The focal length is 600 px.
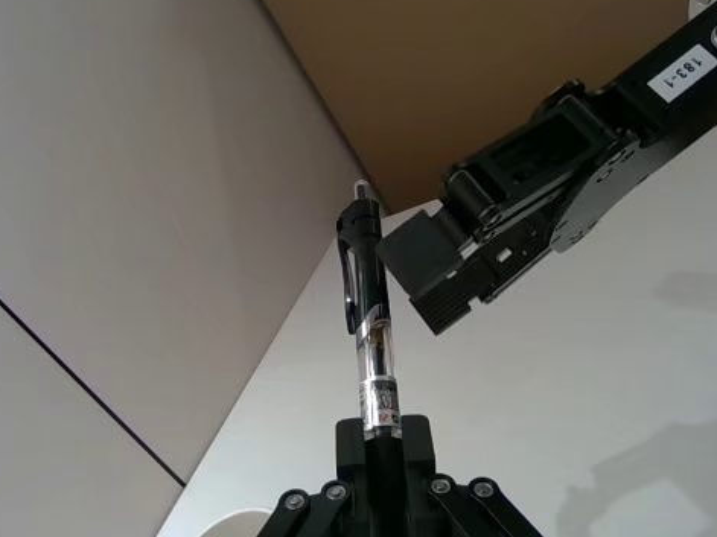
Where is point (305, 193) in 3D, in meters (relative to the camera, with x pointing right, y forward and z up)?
(-0.077, 0.867, 0.109)

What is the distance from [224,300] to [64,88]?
0.280 meters

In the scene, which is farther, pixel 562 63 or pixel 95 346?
pixel 562 63

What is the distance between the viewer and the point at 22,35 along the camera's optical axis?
55.8 cm

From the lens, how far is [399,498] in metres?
0.150

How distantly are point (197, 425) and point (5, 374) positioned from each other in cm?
20.1

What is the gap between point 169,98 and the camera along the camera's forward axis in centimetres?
69.4

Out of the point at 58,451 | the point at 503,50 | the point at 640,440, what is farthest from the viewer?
the point at 503,50

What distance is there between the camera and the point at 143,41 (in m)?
0.678

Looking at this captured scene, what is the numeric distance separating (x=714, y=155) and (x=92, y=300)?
0.622 m

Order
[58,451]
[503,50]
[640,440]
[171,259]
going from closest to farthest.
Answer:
[640,440] → [58,451] → [171,259] → [503,50]

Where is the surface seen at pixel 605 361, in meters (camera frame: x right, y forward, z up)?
(0.182, 0.444, -0.068)

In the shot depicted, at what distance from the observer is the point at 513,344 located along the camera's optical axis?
0.503 meters

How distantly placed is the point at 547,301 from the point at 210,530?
333 millimetres

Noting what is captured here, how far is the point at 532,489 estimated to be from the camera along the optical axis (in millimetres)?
391

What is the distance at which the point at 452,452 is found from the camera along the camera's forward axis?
1.470 ft

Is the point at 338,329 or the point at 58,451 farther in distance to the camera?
the point at 338,329

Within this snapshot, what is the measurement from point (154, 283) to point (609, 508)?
46.9 cm

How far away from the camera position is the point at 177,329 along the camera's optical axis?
2.095ft

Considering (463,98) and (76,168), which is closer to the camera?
(76,168)

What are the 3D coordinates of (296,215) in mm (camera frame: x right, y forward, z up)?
(-88, 841, 75)

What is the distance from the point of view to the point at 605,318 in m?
0.477

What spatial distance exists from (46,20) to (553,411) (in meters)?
0.591
